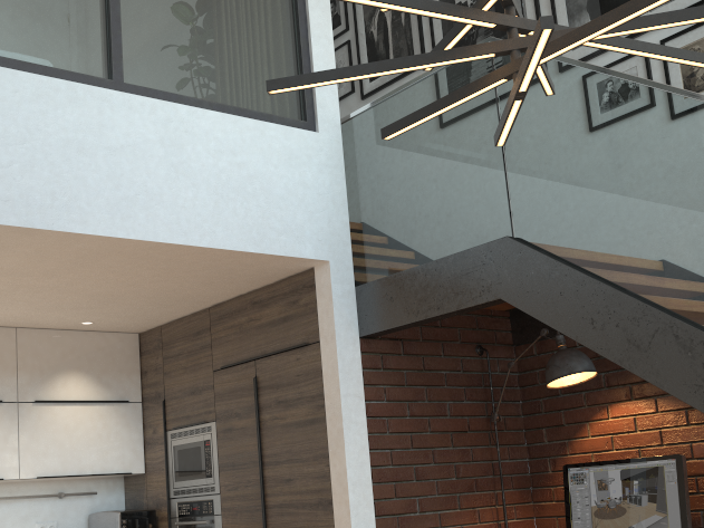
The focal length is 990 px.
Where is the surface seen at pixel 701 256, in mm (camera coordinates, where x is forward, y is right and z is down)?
(3752, 1288, -26)

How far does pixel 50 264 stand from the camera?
15.4ft

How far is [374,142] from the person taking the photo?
17.2 feet

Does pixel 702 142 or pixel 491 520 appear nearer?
pixel 702 142

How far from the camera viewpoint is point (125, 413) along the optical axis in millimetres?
6438

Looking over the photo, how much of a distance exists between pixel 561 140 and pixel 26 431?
12.1 feet

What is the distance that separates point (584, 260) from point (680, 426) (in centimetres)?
140

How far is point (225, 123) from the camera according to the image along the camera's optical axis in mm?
4896

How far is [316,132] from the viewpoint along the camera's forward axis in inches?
208

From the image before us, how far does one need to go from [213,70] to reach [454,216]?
1414 mm

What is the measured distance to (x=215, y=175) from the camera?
4780mm

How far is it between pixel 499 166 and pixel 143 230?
5.37 feet

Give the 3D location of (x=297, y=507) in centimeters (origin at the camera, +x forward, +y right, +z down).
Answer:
(515, -29, 128)

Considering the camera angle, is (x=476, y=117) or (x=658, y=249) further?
(x=476, y=117)

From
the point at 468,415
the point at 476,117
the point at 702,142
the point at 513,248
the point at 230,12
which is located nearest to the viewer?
the point at 702,142

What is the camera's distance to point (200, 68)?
493cm

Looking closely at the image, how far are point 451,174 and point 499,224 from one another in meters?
0.41

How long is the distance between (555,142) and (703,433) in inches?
67.5

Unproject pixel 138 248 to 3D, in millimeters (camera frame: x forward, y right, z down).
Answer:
(4557, -990, -73)

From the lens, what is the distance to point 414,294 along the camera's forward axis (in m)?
4.84

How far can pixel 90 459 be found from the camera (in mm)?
6205

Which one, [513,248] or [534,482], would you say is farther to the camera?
[534,482]

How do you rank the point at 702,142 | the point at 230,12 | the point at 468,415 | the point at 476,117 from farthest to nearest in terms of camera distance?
the point at 468,415
the point at 230,12
the point at 476,117
the point at 702,142
